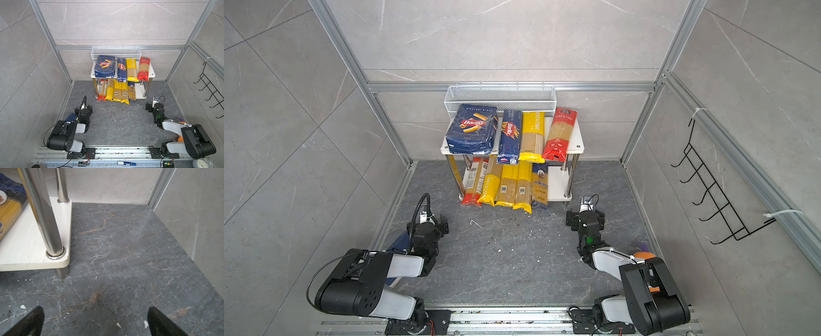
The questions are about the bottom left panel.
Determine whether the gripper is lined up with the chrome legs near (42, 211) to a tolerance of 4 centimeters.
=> no
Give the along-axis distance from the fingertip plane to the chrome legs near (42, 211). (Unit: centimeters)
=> 5.6 centimeters
